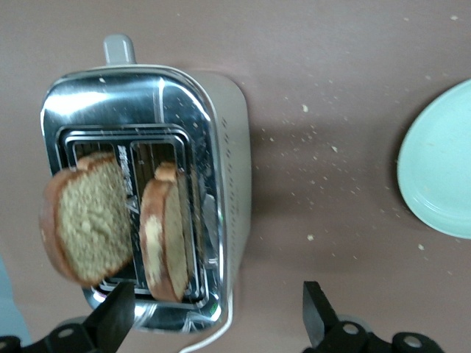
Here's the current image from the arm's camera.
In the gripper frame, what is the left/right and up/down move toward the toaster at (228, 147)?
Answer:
2 millimetres right, 83 millimetres up
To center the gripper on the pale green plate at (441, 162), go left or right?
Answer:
right
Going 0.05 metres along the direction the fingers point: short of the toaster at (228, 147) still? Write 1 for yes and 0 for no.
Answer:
1
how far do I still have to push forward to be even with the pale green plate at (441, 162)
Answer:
189 millimetres
